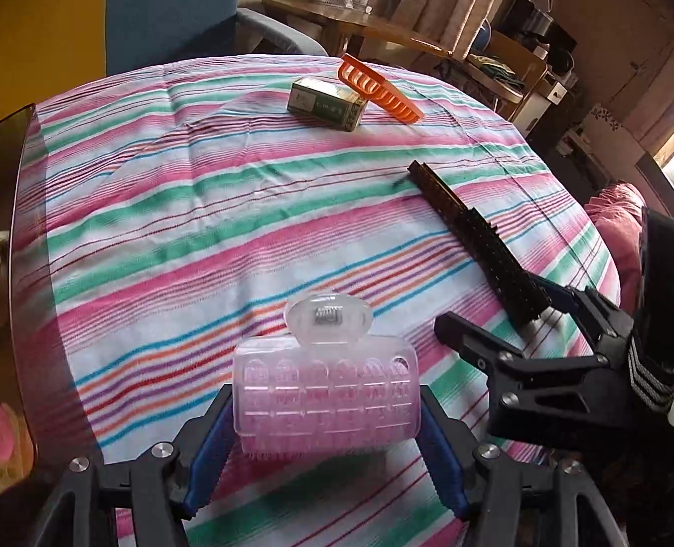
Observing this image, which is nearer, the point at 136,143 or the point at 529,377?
the point at 529,377

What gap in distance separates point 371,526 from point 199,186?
0.21 meters

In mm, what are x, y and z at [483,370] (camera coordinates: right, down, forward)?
(69, 44, 127)

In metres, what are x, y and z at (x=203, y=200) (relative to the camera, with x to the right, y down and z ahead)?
(-0.082, -0.047, 0.174)

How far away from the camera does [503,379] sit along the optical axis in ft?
0.36

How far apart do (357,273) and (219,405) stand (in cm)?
10.4

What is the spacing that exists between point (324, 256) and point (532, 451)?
177mm

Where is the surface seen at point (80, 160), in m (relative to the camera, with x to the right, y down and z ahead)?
(-0.200, -0.098, 0.168)

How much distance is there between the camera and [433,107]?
0.39 m

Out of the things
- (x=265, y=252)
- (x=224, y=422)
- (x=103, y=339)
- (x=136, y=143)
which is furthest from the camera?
(x=136, y=143)

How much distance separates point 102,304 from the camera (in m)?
0.12

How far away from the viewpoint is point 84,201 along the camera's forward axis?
0.486ft

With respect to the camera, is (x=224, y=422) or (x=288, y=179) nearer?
(x=224, y=422)

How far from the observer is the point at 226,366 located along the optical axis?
12.1 centimetres

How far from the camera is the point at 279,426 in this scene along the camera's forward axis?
92 mm

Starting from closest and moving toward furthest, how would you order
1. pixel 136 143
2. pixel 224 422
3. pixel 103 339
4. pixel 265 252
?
1. pixel 224 422
2. pixel 103 339
3. pixel 265 252
4. pixel 136 143

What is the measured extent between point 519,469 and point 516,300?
14.9cm

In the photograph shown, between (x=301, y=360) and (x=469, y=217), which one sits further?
(x=469, y=217)

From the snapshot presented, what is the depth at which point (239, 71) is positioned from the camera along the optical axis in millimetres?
296

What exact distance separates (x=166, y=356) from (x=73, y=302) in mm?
64

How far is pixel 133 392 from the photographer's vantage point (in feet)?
0.33

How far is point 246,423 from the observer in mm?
91
